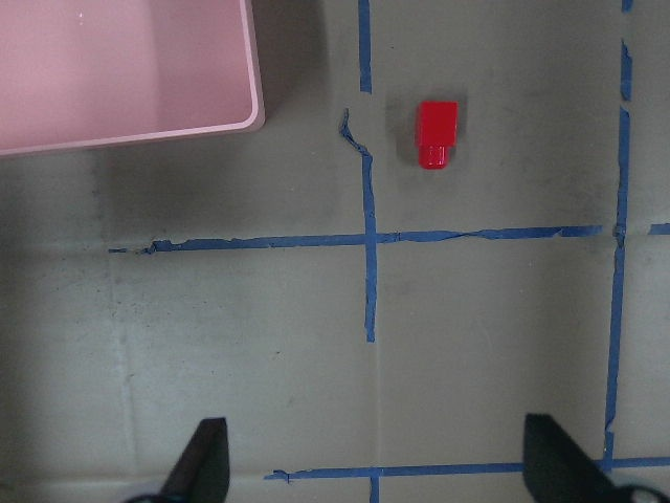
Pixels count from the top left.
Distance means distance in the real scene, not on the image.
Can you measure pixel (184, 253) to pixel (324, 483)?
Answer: The distance of pixel (184, 253) from pixel (324, 483) is about 0.275 meters.
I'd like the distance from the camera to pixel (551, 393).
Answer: Relative to the camera, pixel (551, 393) sits at a depth of 0.487 meters.
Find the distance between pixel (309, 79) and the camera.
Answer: Measured from the camera, pixel (309, 79) is 0.443 meters away.
